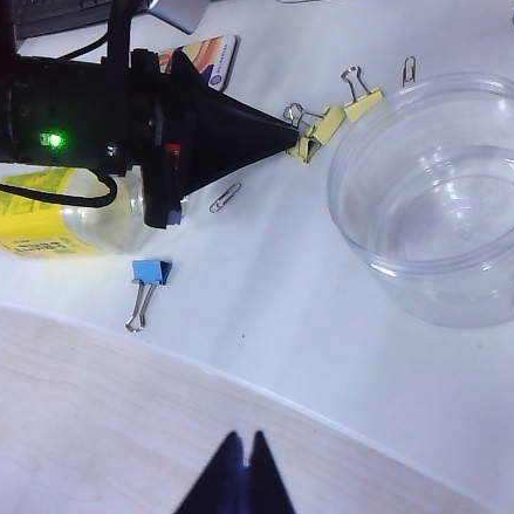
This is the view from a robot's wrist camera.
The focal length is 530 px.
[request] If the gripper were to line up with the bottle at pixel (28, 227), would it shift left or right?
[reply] Left
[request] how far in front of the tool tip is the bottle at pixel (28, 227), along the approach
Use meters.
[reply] Approx. 0.247 m
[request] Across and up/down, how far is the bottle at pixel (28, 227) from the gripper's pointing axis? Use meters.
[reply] Left 0.182 m; down 0.108 m
